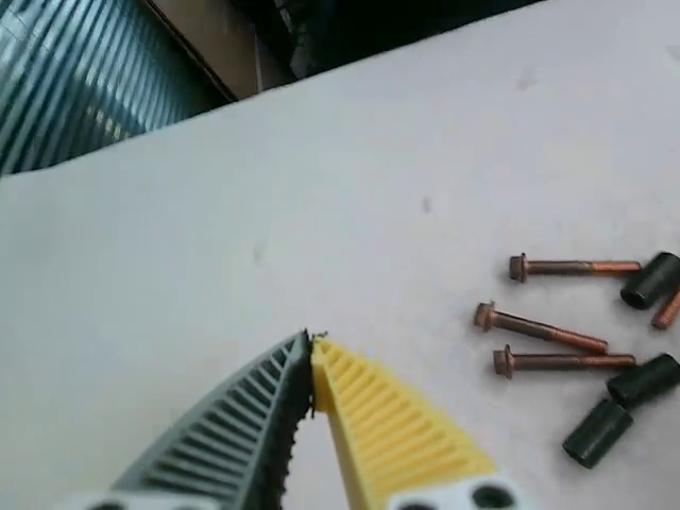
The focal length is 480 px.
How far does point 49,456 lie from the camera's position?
15.29 inches

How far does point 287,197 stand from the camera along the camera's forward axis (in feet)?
1.435

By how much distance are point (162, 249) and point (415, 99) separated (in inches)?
11.02

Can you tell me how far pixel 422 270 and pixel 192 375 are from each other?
7.74 inches

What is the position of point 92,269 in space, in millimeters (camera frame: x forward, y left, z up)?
(497, 257, -11)

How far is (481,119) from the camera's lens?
386 millimetres

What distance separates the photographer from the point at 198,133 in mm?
554

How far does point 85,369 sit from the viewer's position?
1.393ft

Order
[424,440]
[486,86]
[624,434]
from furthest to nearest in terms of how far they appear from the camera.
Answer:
[486,86], [624,434], [424,440]

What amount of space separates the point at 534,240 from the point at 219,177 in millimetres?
319

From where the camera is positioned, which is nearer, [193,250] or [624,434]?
[624,434]

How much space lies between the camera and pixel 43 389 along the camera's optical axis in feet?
1.418

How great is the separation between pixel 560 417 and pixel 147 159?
1.661 feet

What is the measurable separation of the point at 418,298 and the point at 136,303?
26.9 cm

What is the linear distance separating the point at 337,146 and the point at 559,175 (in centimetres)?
19.6

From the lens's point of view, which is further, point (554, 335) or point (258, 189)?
point (258, 189)

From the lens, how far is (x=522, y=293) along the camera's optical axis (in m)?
0.301

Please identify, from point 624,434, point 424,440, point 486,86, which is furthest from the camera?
point 486,86

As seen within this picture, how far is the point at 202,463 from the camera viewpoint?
86 mm

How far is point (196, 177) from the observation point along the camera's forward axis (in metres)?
0.510

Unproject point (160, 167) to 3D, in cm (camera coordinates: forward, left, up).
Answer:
(54.8, 20.7, 10.4)

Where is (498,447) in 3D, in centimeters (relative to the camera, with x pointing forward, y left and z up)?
(26.3, -8.6, -10.3)

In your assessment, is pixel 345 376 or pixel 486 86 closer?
pixel 345 376
